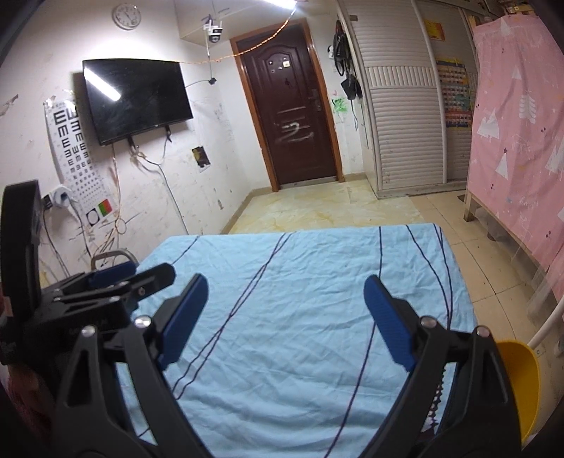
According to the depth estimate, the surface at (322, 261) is 30.0 centimetres from the camera.
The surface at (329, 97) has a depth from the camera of 207.3 centimetres.
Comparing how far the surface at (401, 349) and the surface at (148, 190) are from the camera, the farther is the surface at (148, 190).
